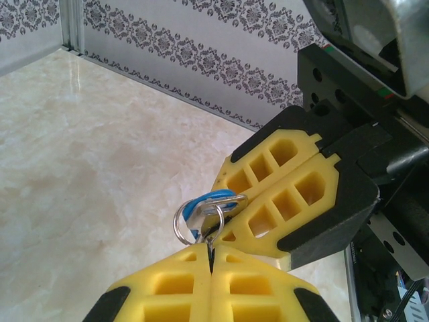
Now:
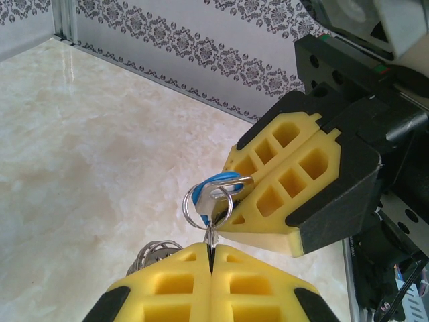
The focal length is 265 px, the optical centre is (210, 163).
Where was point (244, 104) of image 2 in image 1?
[247, 112]
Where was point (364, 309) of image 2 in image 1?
[366, 316]
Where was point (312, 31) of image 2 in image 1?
[312, 42]
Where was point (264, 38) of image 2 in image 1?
[265, 48]
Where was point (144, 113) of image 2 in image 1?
[148, 121]
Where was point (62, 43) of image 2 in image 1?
[70, 54]
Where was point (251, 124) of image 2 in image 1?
[252, 132]
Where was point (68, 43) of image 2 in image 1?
[75, 53]
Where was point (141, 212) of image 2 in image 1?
[144, 218]
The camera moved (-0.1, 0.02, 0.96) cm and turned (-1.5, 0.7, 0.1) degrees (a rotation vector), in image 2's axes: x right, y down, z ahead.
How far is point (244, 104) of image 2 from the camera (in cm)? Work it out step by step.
Match in image 1: (247, 112)
Lens distortion: small
Corrected for the turn = (247, 112) rotated by (1.5, -0.7, -0.1) degrees = (244, 105)
Shift in y = 105 - 104 = 1 px, too small to triangulate
Depth by eye ≈ 68.0 cm
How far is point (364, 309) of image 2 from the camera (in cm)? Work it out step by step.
Match in image 1: (366, 316)
Lens distortion: small
Corrected for the turn = (366, 316) rotated by (1.5, -0.7, -0.1) degrees = (360, 306)
Shift in x = 360 - 364 = -4 px, too small to triangulate
Depth by eye ≈ 37.5 cm
